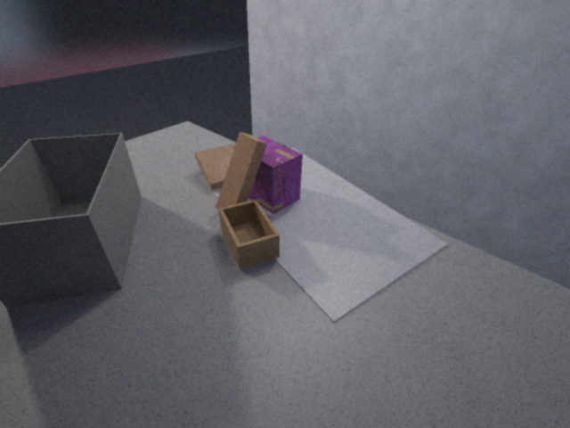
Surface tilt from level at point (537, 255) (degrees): 90 degrees
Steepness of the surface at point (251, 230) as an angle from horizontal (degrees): 0 degrees
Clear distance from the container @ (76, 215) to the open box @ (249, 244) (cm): 17.2 centimetres
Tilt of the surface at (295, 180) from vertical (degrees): 0 degrees
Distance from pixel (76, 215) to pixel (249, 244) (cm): 25.3 centimetres
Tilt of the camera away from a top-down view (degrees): 52 degrees
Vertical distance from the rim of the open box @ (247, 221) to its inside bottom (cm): 4.7 centimetres
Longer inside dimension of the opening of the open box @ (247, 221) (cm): 10.6 centimetres
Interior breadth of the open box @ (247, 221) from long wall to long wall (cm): 6.5 centimetres
